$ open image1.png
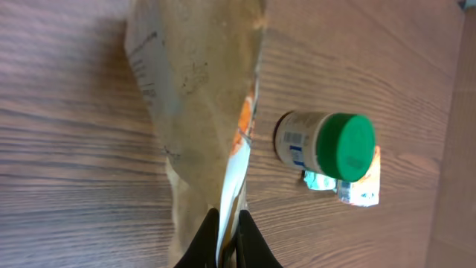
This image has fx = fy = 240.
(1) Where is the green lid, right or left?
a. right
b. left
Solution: a. right
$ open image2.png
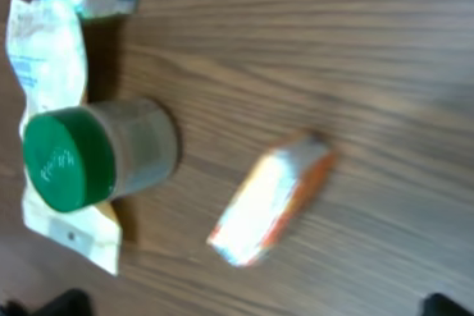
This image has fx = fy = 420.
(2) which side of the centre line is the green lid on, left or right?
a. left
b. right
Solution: a. left
